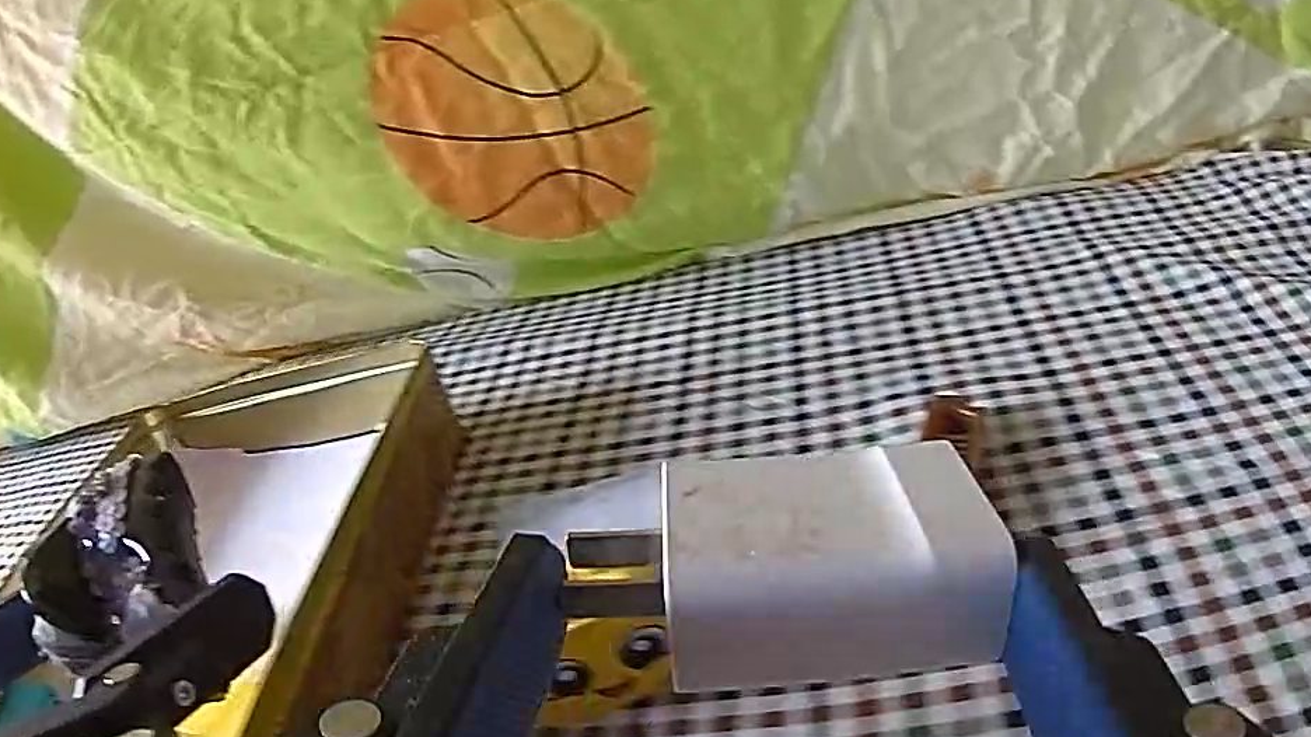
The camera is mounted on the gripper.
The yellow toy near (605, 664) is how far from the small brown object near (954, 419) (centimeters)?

15.8

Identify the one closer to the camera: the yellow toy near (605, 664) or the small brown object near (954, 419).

yellow toy

